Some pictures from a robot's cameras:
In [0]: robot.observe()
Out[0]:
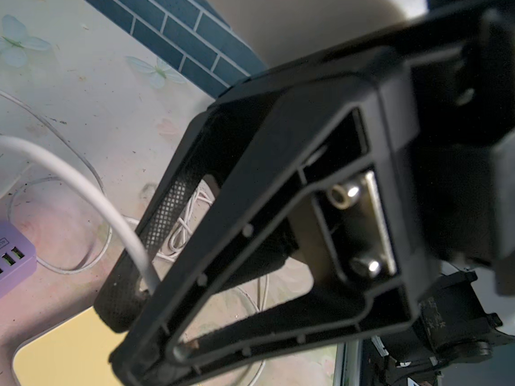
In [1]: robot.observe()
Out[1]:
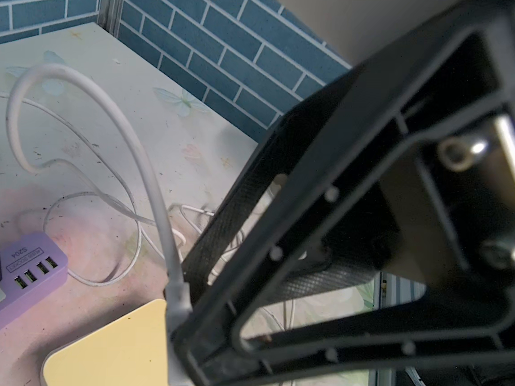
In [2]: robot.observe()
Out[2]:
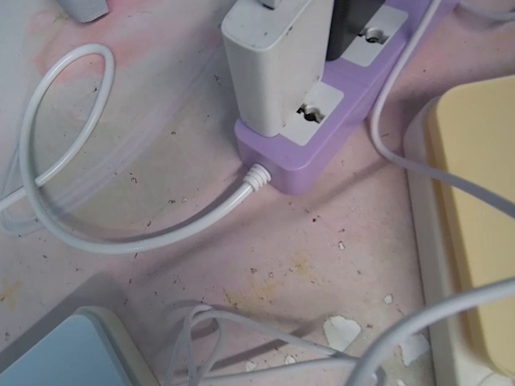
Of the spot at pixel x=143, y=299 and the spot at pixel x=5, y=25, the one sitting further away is the spot at pixel x=5, y=25.
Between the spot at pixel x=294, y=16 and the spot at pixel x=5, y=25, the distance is 0.283 m.
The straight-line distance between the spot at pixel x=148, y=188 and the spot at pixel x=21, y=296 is 0.119 m.
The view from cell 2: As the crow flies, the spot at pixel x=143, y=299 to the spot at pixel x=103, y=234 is 0.052 m.
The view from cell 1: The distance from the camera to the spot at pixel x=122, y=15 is 0.646 m.
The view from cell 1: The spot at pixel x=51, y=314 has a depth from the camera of 0.236 m.
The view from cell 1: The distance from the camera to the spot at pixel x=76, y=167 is 0.352 m.
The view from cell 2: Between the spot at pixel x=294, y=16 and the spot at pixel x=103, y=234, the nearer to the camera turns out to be the spot at pixel x=294, y=16.
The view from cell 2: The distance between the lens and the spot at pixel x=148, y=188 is 0.199 m.
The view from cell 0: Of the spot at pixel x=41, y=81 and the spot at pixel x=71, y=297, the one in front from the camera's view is the spot at pixel x=71, y=297.
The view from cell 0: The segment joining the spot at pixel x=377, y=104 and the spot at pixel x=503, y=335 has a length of 0.413 m.
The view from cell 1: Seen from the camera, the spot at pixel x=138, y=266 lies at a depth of 0.318 m.
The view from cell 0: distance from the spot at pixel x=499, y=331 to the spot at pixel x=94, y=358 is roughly 0.414 m
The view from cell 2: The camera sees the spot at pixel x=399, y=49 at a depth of 0.186 m.
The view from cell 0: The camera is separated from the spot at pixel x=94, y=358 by 0.214 m.
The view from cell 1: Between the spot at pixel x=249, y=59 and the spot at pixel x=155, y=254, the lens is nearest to the spot at pixel x=155, y=254.
